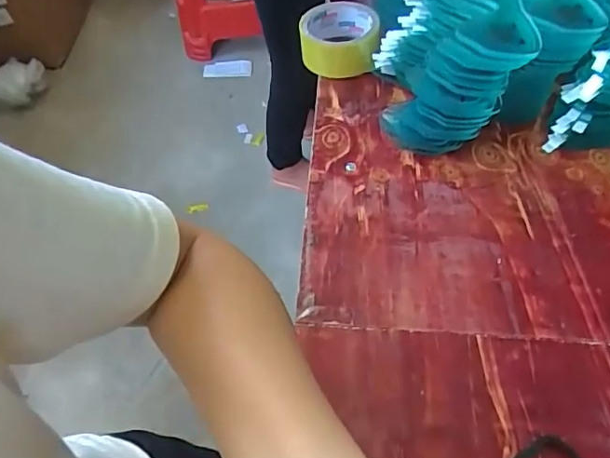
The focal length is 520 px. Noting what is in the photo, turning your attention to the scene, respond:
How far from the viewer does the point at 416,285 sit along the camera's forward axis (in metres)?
0.437

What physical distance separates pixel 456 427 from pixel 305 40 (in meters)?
0.428

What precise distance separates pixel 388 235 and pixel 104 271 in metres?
0.268

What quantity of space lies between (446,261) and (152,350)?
0.831 metres

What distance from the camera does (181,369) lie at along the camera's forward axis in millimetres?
312

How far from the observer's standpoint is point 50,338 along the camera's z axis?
0.276m

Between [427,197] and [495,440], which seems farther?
[427,197]

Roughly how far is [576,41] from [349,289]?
327 millimetres

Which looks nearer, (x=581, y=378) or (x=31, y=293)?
(x=31, y=293)

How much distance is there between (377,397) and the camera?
38.2cm

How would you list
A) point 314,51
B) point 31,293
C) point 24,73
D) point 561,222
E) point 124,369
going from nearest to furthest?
point 31,293 → point 561,222 → point 314,51 → point 124,369 → point 24,73

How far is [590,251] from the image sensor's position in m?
0.455

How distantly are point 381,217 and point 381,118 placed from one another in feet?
0.427

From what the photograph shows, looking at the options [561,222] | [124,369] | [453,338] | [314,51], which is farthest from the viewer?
[124,369]

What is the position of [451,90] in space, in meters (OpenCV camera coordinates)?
(0.136, -0.128, 0.471)

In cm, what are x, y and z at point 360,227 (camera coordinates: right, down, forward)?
(5.1, -0.1, 47.2)

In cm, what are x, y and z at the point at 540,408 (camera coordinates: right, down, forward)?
(17.1, 13.0, 37.7)

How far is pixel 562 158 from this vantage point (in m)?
0.525

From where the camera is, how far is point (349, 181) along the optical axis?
1.648 ft

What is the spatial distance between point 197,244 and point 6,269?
0.391 feet

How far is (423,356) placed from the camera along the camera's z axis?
400 millimetres

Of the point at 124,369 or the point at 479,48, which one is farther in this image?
the point at 124,369

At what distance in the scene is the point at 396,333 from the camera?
1.355ft
